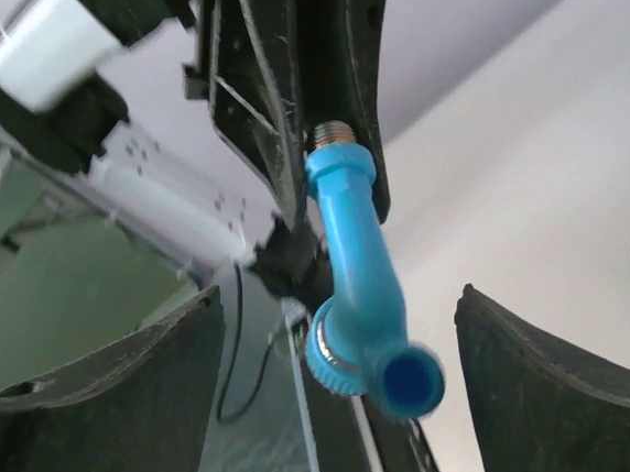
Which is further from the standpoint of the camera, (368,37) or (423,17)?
(423,17)

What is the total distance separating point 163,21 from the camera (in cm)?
29.0

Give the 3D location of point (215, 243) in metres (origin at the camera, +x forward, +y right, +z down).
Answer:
(0.548, -0.112, 0.009)

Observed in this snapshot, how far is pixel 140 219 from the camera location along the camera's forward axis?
34.86 inches

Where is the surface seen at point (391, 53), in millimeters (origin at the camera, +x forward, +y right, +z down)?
(785, 128, -304)

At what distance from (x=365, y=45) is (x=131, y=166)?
368 mm

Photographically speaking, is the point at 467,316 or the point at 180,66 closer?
the point at 467,316

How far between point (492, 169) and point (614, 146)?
14.2 centimetres

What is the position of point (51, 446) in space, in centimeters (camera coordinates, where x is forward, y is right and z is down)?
(6.2, -3.3, 2.7)

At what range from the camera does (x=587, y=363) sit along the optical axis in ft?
0.277

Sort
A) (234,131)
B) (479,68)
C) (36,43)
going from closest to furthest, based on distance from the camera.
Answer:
(234,131) < (36,43) < (479,68)

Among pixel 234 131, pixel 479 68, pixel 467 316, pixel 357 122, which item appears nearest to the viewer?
pixel 467 316

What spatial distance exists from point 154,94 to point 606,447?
0.802 m

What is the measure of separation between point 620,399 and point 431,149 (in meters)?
0.682

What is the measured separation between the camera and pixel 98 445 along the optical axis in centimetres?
7.3

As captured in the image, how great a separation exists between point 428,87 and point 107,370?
826 millimetres

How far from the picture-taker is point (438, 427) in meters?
0.434

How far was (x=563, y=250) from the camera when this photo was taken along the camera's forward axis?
45.6cm

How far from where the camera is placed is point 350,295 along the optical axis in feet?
0.473

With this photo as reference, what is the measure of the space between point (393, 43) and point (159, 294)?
0.749 m

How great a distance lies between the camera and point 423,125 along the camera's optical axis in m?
0.768

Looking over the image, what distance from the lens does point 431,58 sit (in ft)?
2.619

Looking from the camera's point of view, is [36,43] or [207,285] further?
[207,285]
